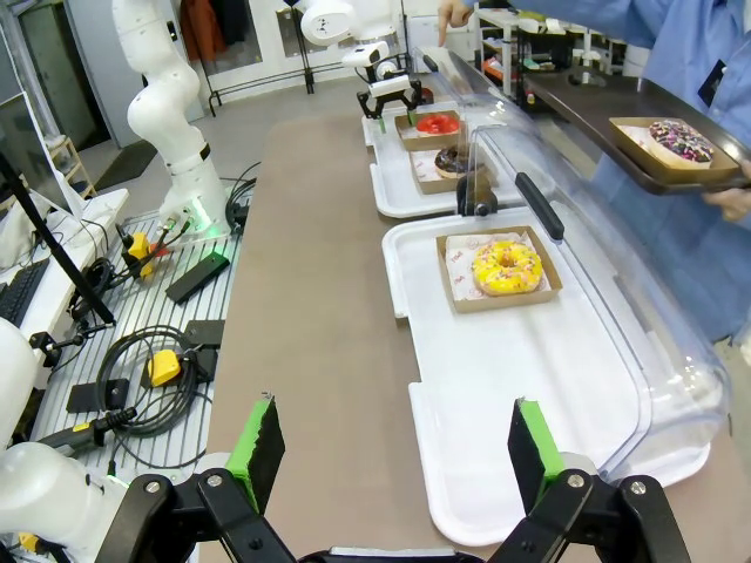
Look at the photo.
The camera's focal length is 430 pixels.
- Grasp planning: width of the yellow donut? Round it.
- 9 centimetres.
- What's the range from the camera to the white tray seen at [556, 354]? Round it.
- 46 centimetres.
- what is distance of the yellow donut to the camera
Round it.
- 53 centimetres.
